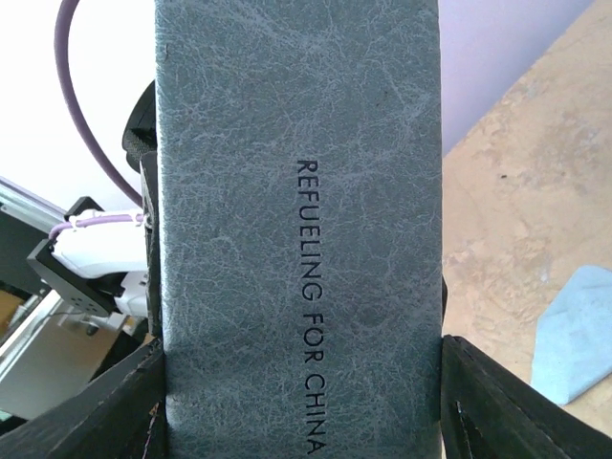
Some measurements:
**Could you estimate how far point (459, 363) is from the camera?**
0.078 m.

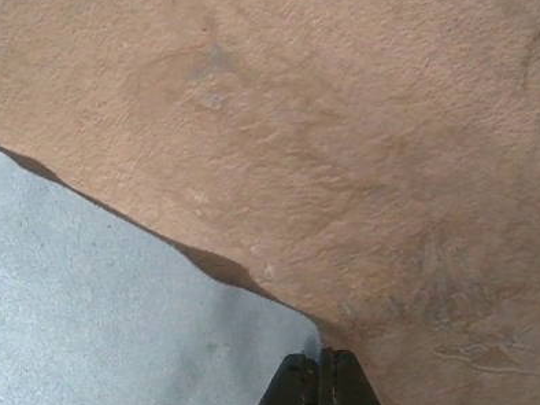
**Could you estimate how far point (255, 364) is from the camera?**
0.100 m.

